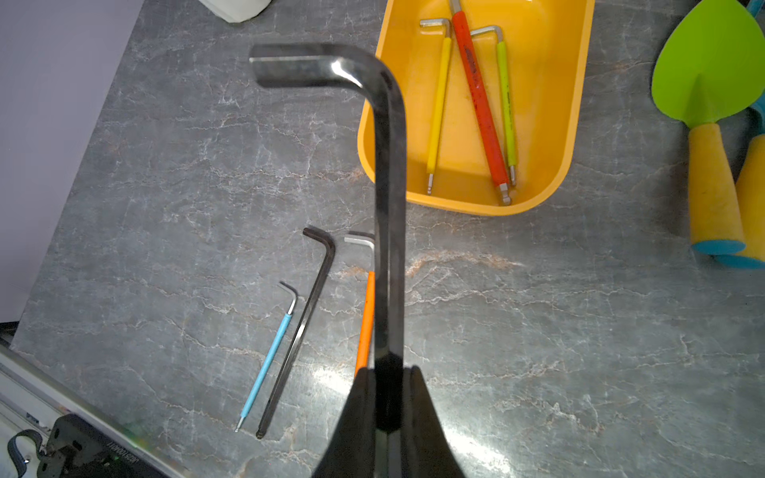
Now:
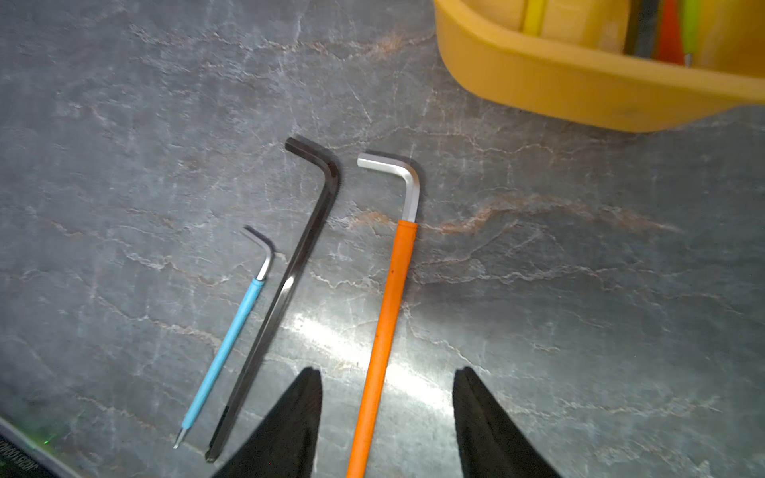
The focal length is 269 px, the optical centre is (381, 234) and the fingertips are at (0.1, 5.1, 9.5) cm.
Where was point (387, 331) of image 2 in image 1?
[366, 340]
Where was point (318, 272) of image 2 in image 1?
[324, 306]
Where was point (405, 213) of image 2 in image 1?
[374, 266]
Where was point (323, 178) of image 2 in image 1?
[325, 249]
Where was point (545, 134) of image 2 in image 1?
[447, 216]
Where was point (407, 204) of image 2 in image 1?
[374, 261]
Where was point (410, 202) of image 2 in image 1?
[376, 260]
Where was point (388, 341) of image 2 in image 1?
[367, 346]
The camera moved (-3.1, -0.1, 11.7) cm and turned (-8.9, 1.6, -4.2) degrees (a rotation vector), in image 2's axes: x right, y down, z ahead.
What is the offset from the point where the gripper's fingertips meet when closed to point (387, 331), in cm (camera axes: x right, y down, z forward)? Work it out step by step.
In image 1: (366, 340)
Lens distortion: small, but non-square pixels can throw off triangulation
Depth by eye ~ 15.5 cm
Right of the camera ~ 0.3 cm
Down from the camera ~ 5.2 cm
Offset = (right, down, depth) - fingertips = (0.3, 5.2, 15.5) - (0.1, 5.1, 9.5) = (0.2, 0.1, 6.0) cm
Would the fingertips close on that exact spot? no
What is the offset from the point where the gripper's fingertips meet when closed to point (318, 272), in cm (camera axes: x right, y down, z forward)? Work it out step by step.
In image 1: (324, 306)
Lens distortion: small, but non-square pixels can throw off triangulation
Depth by eye ~ 17.1 cm
Right of the camera ~ -4.1 cm
Down from the camera ~ 2.2 cm
Offset = (right, down, depth) - fingertips = (-4.1, 2.2, 17.1) - (0.1, 5.1, 9.5) = (-4.2, -2.9, 7.6) cm
Would the fingertips close on that exact spot? no
